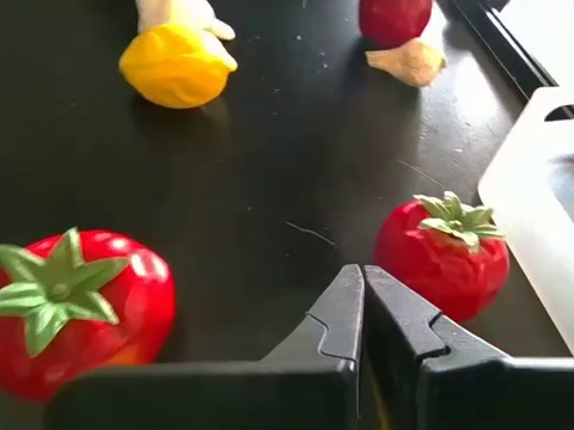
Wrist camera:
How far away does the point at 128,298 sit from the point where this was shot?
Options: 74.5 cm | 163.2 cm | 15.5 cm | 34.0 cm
15.5 cm

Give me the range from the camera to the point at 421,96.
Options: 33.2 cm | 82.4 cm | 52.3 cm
33.2 cm

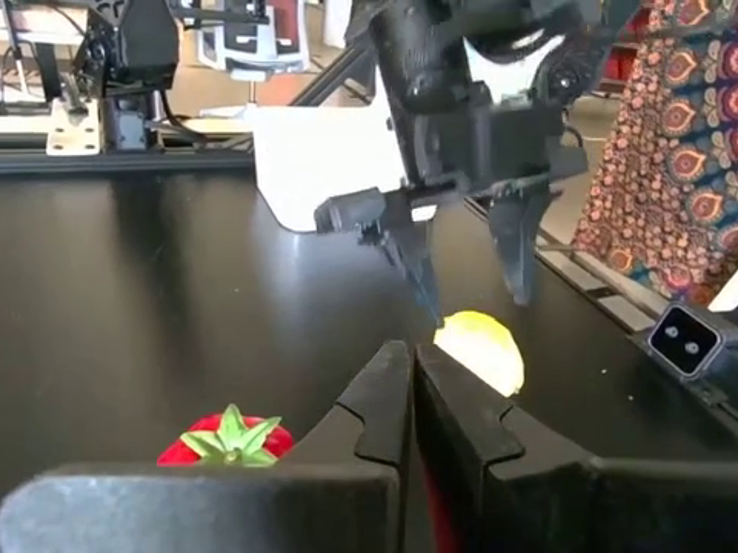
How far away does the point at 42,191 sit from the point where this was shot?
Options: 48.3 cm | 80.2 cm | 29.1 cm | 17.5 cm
48.3 cm

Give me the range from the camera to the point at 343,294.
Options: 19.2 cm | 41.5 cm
41.5 cm

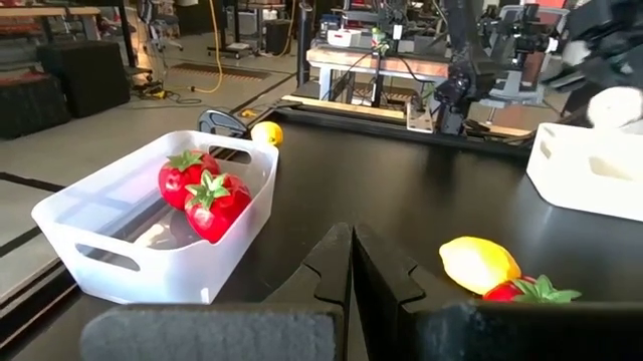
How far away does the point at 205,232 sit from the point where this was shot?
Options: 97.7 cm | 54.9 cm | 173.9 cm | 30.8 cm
30.8 cm

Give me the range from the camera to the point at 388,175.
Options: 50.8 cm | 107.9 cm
50.8 cm

